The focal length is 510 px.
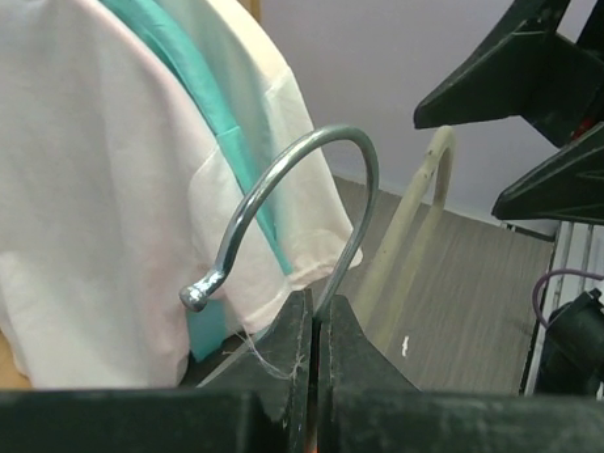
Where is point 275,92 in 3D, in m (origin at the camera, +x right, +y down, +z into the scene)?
(-0.019, -0.100, 0.386)

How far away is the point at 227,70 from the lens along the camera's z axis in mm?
384

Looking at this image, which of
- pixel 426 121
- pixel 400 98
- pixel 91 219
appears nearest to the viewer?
pixel 426 121

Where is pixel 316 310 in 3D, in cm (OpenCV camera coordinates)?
(0.4, 2.1, 12.4)

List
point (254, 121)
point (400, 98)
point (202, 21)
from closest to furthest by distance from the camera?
point (202, 21) < point (254, 121) < point (400, 98)

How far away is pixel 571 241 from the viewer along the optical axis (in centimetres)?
79.6

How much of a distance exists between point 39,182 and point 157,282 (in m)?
0.158

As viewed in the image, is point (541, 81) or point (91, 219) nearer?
point (541, 81)

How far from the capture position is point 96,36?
34.5 centimetres

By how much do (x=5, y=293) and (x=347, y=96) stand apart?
59.1 centimetres

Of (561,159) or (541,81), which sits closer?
(561,159)

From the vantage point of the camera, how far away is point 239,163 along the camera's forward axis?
37.7 cm

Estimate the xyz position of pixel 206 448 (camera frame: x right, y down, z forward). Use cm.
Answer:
(-0.6, 1.4, 3.2)

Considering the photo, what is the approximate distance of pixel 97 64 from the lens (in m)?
0.359

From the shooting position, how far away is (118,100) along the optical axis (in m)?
0.364

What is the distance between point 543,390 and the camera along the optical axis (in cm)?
61.4

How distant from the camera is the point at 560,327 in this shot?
0.552 m

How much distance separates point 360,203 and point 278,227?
1.432 feet

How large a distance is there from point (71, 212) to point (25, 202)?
5.2cm

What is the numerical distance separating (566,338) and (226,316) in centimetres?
37.6

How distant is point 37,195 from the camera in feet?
1.662

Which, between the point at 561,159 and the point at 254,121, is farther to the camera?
the point at 254,121

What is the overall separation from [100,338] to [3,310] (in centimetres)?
11.4
